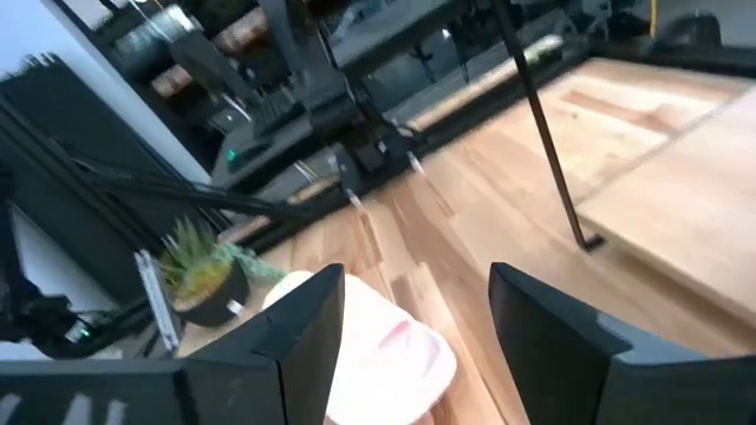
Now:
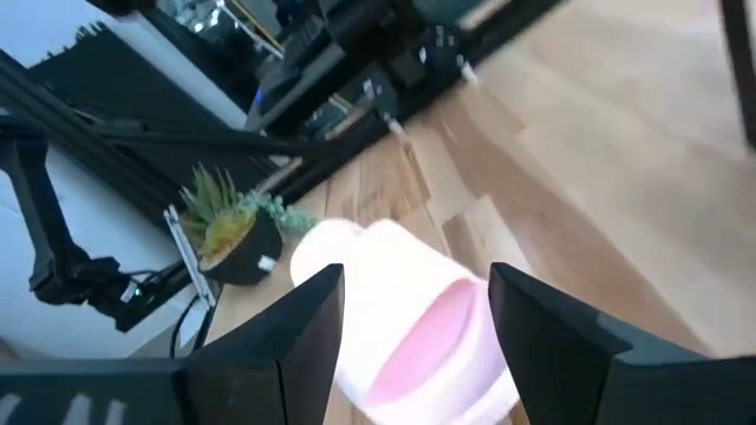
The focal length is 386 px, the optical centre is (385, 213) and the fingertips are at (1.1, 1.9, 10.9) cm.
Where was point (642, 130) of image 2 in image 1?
[527, 225]
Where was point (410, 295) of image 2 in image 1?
[369, 331]
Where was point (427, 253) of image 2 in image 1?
[382, 301]
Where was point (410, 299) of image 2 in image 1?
[369, 333]
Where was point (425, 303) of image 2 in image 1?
[380, 337]
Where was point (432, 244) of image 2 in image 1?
[384, 295]
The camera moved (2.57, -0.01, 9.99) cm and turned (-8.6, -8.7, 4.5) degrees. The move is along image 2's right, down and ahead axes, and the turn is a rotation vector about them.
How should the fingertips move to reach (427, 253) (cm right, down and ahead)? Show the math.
In image 1: (382, 301)
Lens distortion: small
With the camera's turn undone = (382, 301) rotated by (8.6, 8.7, -4.5) degrees = (445, 240)
Shift in x = 445 − 427 = 18 px
Pixels from centre = 445 − 385 = 60 px
Depth = (focal length × move right − pixels from centre × move ahead) / shift = (386 × 2.57 − 60 × 9.99) / 18 = (992.02 − 599.4) / 18 = 392.62 / 18 = 21.8 cm
Right of the camera = (x − centre x) × depth / focal length = (427 − 385) × 21.8 / 386 = 2.4 cm
Down from the camera = (y − centre y) × depth / focal length = (253 − 213) × 21.8 / 386 = 2.3 cm
Offset = (right, down, depth) − fingertips = (2.4, 2.3, 21.8) − (1.1, 1.9, 10.9) = (1.3, 0.4, 10.9) cm
Would the fingertips close on that exact spot? no
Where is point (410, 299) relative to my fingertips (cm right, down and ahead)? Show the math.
In image 1: (369, 333)
Lens distortion: small
With the camera's turn undone = (369, 333) rotated by (8.6, 8.7, -4.5) degrees = (434, 271)
Shift in y = 271 − 299 = -28 px
Pixels from centre = 271 − 213 = 58 px
Depth = (focal length × move down − pixels from centre × move ahead) / shift = (386 × (-0.01) − 58 × 9.99) / (-28) = (-3.86 − 579.42) / (-28) = -583.28 / (-28) = 20.8 cm
Right of the camera = (x − centre x) × depth / focal length = (410 − 385) × 20.8 / 386 = 1.3 cm
Down from the camera = (y − centre y) × depth / focal length = (299 − 213) × 20.8 / 386 = 4.6 cm
Offset = (right, down, depth) − fingertips = (1.3, 4.6, 20.8) − (1.1, 1.9, 10.9) = (0.2, 2.7, 9.9) cm
Would the fingertips close on that exact spot? no
